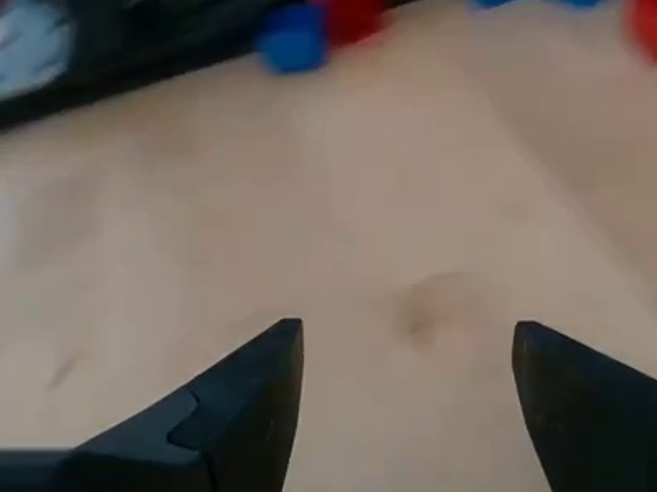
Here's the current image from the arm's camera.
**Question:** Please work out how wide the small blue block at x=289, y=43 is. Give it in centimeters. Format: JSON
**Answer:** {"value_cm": 3.7}

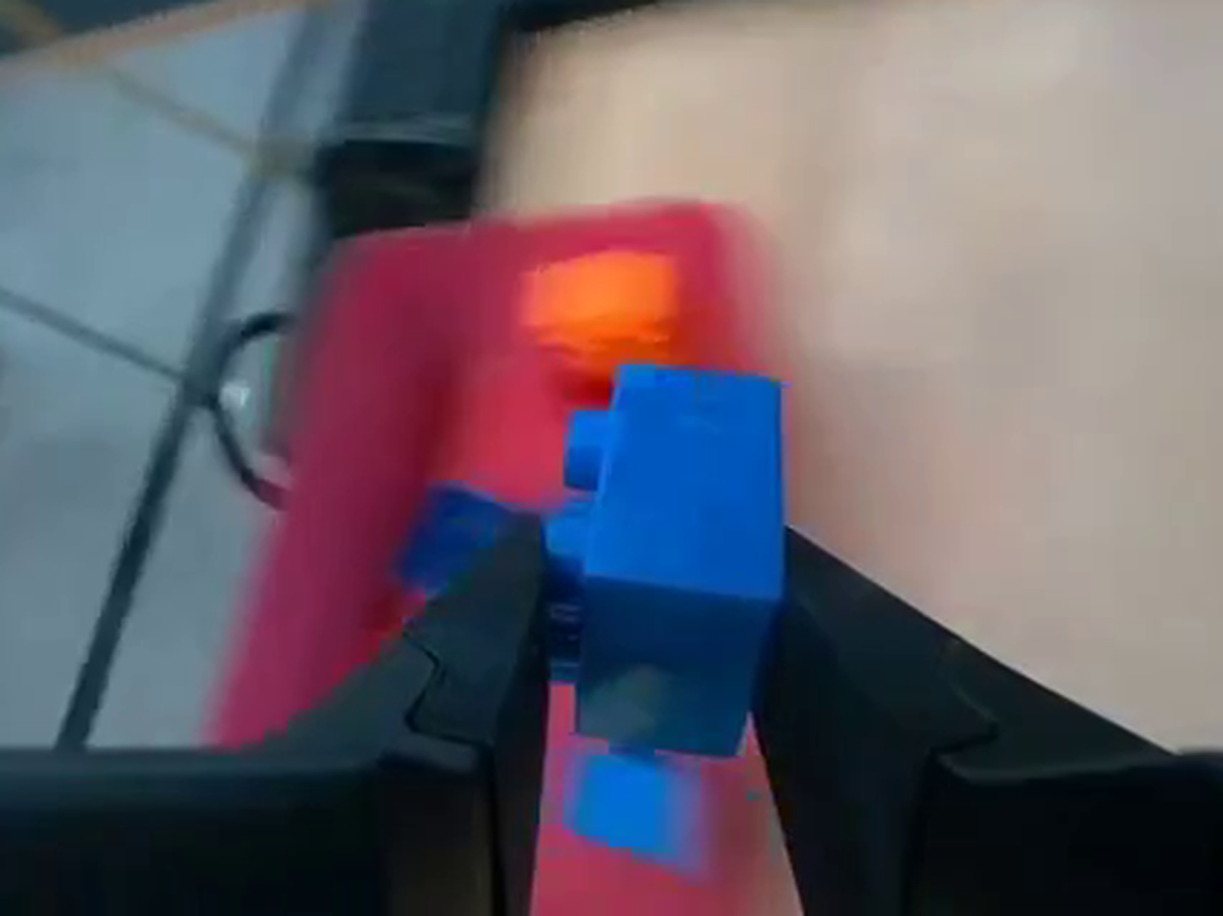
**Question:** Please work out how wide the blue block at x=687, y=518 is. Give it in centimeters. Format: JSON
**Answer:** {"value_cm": 1.9}

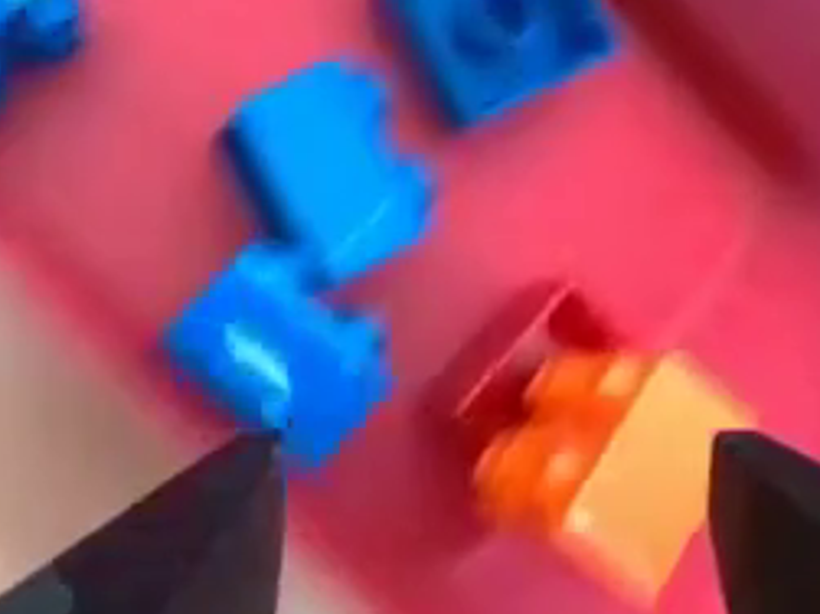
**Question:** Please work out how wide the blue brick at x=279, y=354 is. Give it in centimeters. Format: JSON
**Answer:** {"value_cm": 2.2}

